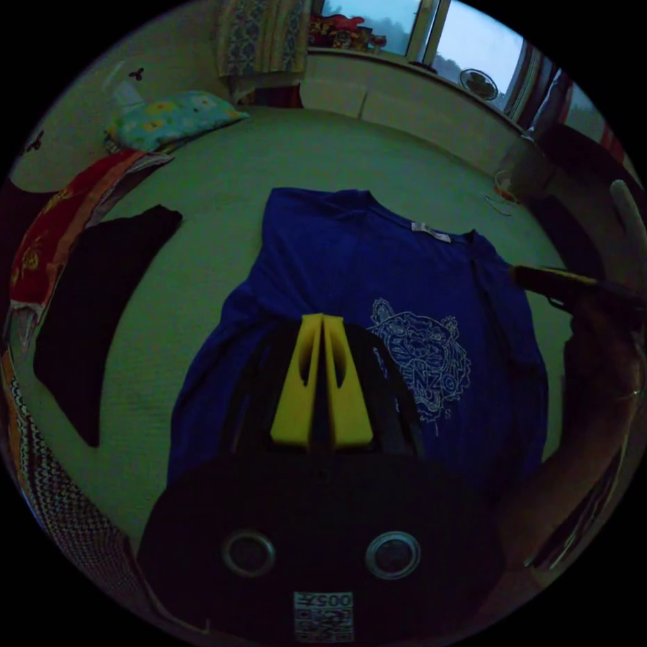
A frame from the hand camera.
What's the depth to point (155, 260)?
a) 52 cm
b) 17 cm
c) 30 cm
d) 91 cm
c)
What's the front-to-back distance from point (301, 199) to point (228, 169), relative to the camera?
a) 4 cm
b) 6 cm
b)
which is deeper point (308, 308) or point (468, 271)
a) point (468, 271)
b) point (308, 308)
a)
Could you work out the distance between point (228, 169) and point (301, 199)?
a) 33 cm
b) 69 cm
a)
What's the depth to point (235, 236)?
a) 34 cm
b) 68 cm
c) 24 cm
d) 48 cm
a)
